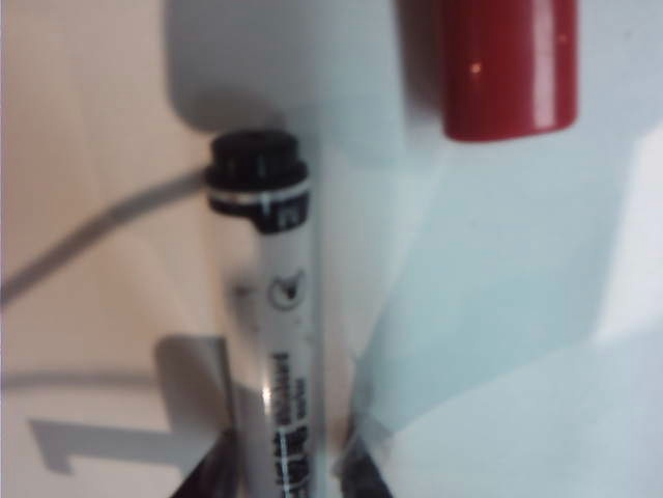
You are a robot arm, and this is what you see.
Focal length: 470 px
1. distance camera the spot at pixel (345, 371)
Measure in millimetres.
Close to 93 millimetres.
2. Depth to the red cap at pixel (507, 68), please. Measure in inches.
2 inches or so.
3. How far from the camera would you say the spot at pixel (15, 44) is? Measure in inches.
Around 3 inches.
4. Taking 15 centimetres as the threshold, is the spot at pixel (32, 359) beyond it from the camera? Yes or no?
No.
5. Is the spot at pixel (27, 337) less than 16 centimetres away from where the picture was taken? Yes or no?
Yes.
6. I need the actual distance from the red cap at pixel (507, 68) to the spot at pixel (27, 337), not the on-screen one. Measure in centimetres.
They're about 10 centimetres apart.
